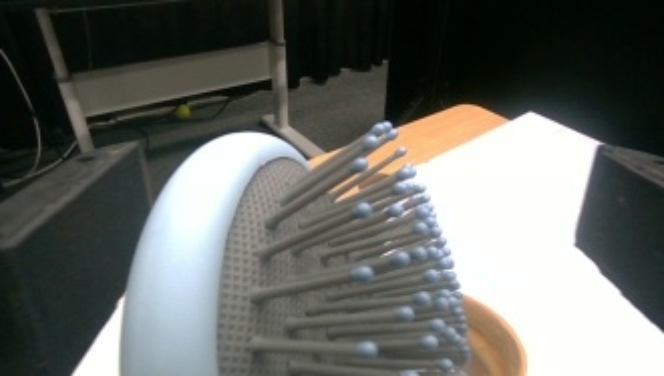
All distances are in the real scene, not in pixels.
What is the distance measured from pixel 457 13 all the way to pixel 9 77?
138.0 centimetres

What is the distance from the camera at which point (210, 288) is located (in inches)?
2.78

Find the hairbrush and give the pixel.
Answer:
[220,278]

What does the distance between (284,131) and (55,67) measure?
82.2 cm

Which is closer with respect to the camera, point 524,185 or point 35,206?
point 35,206

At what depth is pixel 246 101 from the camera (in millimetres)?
2173

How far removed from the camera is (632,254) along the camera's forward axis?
0.079 metres

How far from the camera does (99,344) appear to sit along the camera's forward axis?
0.276 metres

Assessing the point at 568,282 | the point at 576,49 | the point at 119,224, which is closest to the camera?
the point at 119,224

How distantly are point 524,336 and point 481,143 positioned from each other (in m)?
0.260

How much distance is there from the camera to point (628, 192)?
0.080 metres

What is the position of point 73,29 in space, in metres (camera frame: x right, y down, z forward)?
(-0.784, -0.483, 1.341)

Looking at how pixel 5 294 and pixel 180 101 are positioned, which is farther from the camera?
pixel 180 101

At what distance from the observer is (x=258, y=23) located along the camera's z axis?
5.514 feet

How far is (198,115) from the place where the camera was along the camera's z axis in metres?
2.041

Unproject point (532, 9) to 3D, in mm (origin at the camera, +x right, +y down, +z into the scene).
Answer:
(582, -521, 1248)

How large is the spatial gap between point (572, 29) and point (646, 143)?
36.1 centimetres

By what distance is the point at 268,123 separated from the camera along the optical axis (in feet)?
6.272
